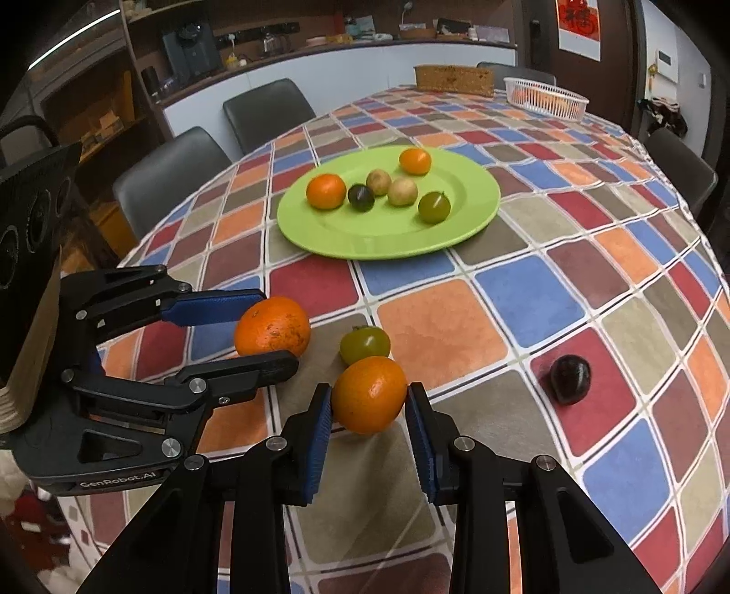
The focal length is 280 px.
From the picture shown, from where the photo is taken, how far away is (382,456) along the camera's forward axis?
13.3 cm

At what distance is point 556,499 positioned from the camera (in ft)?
0.155

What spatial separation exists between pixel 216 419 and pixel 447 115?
0.635 metres

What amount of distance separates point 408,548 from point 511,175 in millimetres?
368

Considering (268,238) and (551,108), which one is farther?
(551,108)

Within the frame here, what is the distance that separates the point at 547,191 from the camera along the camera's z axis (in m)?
0.254

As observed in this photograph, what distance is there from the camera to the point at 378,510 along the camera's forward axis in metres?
0.116

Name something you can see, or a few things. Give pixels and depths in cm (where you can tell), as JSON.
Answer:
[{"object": "green fruit", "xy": [365, 343], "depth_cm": 14.8}, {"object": "wicker box", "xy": [454, 78]}, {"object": "white mesh basket", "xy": [545, 98]}, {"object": "dark plum", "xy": [570, 373], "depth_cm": 11.9}, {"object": "green plate", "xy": [475, 201], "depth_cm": 22.7}]

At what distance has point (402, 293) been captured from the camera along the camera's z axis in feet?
0.635

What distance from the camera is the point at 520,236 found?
0.214m

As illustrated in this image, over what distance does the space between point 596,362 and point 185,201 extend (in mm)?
606

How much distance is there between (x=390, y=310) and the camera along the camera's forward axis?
0.615 ft

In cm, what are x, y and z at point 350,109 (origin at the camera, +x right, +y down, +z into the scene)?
(-5.0, -54.4, 60.3)

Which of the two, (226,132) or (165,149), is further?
(226,132)

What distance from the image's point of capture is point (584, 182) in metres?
0.264

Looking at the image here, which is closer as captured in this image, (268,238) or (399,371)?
(399,371)

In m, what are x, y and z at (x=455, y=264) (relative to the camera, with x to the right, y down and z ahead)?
(0.065, -0.038, 0.205)

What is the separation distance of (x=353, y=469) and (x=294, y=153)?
48.7 centimetres
